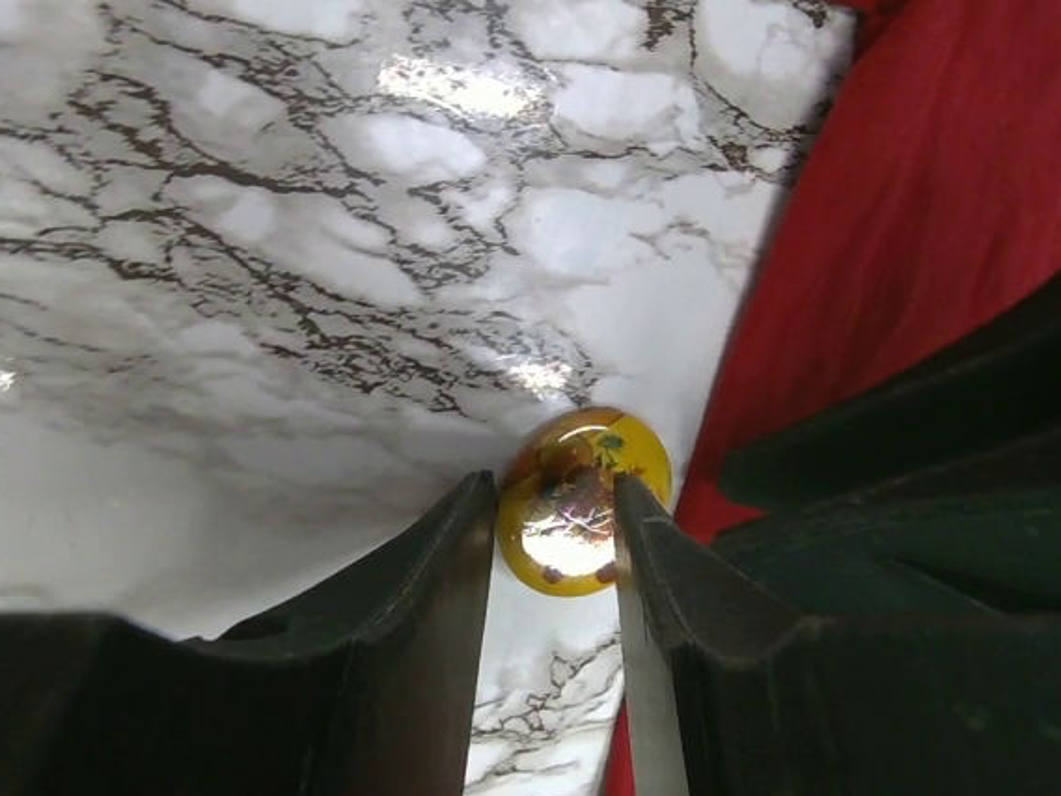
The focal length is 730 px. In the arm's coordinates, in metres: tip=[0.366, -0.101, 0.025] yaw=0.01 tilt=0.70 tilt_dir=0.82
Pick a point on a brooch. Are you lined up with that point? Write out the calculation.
Brooch: at (580, 500)
Where the gripper would land if lowered straight down: (538, 478)
Error right in the picture ≈ 0.009 m
Error up in the picture ≈ -0.007 m
Picture right, in the arm's axes = (cos(yaw), sin(yaw)) = (cos(0.01), sin(0.01)) = (1.000, 0.010)
Picture up, in the arm's axes = (-sin(yaw), cos(yaw)) = (-0.010, 1.000)
Move = error right × picture right + error up × picture up = 0.009 × (1.000, 0.010) + (-0.007) × (-0.010, 1.000) = (0.009, -0.007) m
New position = tip + move = (0.366, -0.101) + (0.009, -0.007) = (0.375, -0.108) m
Distance to move = √(0.009² + (-0.007)²) = 0.011 m
Lined up (within 0.02 m)? 0.011 < 0.02, so yes
